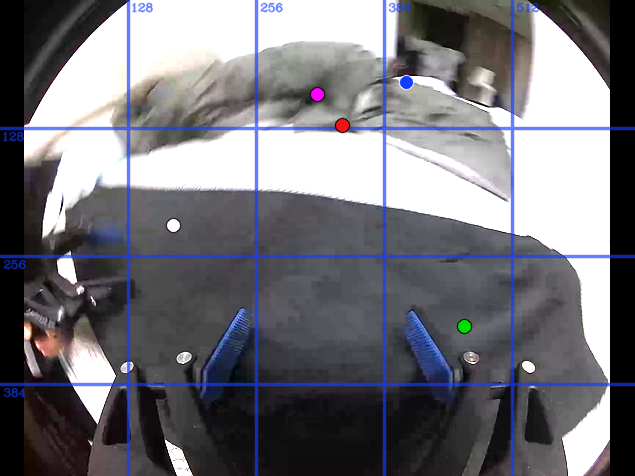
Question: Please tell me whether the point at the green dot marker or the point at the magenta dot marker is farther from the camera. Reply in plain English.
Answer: Of the point at the green dot marker and the point at the magenta dot marker, the more distant from the viewpoint is the point at the magenta dot marker.

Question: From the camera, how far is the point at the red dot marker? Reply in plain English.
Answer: In this image, the depth of the point at the red dot marker is roughly 54.7 cm.

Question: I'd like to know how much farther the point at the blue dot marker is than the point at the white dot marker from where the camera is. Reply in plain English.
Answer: The depth gap between the point at the white dot marker and the farther point at the blue dot marker is 39.5 cm.

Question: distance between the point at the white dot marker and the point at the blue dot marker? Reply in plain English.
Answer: The point at the blue dot marker lies at a distance from the point at the white dot marker of about 90.2 cm.

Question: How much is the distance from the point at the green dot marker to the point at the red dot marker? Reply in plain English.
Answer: In the real scene, the point at the green dot marker and the point at the red dot marker are separated by 58.0 cm, point to point.

